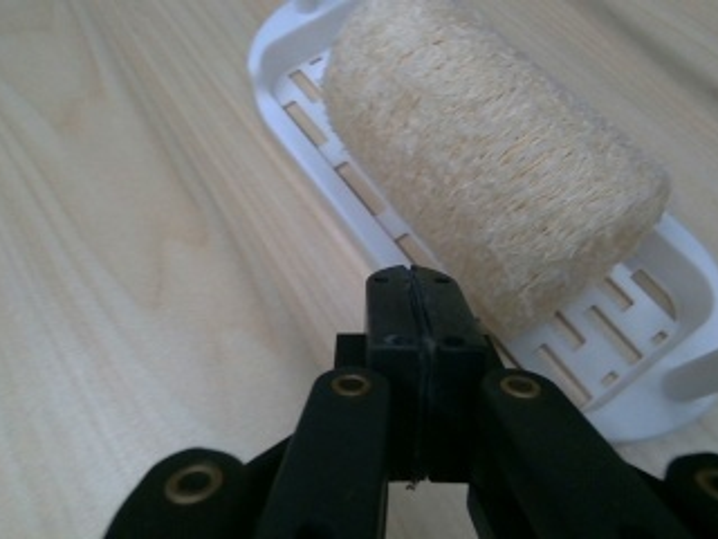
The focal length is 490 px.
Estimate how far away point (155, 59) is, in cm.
18.1
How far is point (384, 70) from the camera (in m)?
0.12
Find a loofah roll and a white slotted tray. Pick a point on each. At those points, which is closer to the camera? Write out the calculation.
Loofah roll: pixel (519, 185), depth: about 10.3 cm
White slotted tray: pixel (651, 320), depth: about 12.9 cm
Compare the depths: 10.3 < 12.9
Closer to the camera: loofah roll
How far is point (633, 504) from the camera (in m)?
0.05
